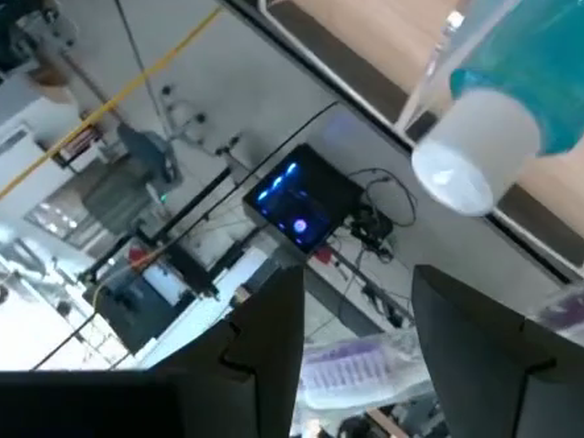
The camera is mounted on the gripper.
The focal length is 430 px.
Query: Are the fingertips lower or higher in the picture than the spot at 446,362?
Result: Higher.
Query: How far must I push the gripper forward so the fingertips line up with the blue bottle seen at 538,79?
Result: 1.6 cm.
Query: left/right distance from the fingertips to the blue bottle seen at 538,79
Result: 4.6 cm right.
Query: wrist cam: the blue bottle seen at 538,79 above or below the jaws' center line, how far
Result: 4.8 cm up.
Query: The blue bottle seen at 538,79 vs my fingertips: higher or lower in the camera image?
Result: Higher.
